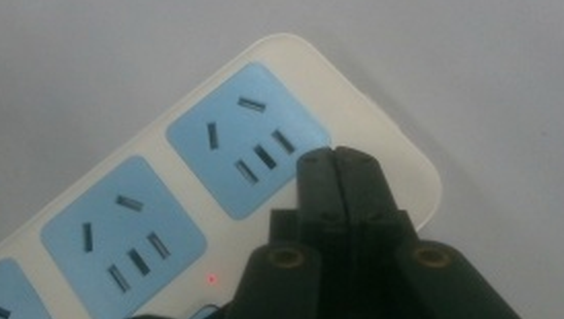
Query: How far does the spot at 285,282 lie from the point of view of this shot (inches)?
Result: roughly 2.6 inches
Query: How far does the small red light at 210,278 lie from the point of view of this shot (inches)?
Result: roughly 4.5 inches
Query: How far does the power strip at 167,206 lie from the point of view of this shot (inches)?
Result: roughly 4.7 inches
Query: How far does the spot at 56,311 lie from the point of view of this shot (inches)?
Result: roughly 4.5 inches
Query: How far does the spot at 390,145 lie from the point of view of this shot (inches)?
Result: roughly 4.7 inches
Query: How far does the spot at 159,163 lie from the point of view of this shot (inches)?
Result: roughly 4.9 inches
